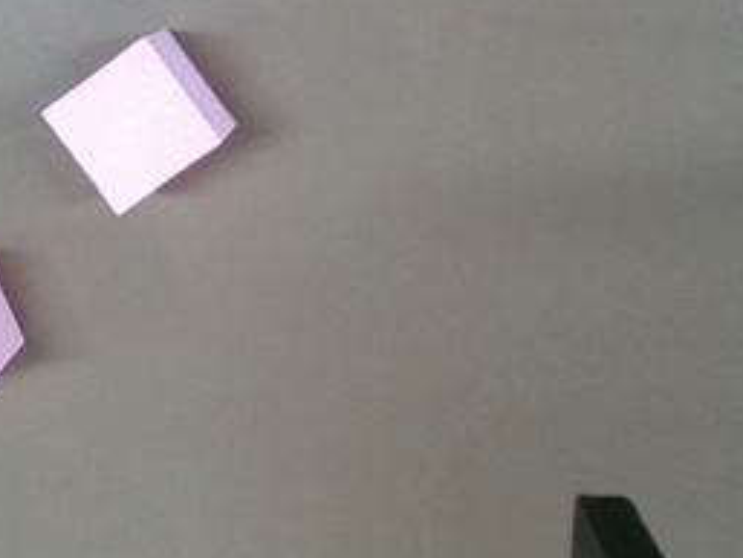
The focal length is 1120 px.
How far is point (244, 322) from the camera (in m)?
0.589
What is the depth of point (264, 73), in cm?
56.7
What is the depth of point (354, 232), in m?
0.578
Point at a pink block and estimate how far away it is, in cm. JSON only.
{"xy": [140, 122], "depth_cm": 51.0}
